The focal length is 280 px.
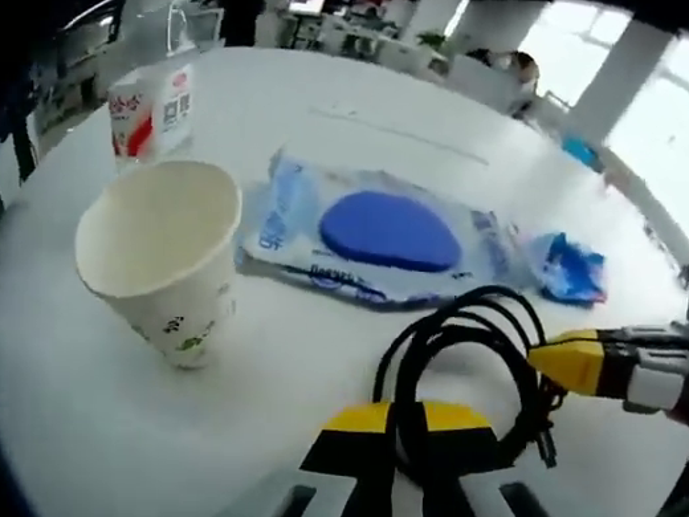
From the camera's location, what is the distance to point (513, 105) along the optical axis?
1365mm

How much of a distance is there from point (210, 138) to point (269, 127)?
74 millimetres

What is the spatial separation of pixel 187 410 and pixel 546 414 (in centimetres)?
20.9

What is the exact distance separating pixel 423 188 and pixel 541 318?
164 mm

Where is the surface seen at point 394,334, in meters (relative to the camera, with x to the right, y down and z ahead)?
(0.030, 0.046, 0.165)

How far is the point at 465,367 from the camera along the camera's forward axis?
0.157 meters

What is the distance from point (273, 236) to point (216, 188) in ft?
0.255

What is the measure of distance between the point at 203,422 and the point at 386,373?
0.344 feet

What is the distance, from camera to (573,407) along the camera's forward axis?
142 millimetres

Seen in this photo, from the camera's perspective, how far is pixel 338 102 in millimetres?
411

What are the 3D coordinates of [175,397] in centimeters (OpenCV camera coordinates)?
(-9.3, 6.7, 11.5)

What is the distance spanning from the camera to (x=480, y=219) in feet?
0.815

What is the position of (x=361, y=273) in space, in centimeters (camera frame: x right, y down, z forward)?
(1.1, 1.0, 18.5)

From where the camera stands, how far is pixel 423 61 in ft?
7.565

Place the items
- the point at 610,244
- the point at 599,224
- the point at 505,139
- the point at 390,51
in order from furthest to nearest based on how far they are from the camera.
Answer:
the point at 390,51 > the point at 505,139 > the point at 599,224 > the point at 610,244

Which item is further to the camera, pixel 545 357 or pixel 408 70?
pixel 408 70

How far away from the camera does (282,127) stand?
1.026 feet

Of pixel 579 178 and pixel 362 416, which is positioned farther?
pixel 579 178

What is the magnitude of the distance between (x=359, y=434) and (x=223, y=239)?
76 millimetres

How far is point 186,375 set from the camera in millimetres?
124

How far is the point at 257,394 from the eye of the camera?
12.7 centimetres

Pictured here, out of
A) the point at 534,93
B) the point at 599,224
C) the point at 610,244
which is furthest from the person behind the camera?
the point at 534,93
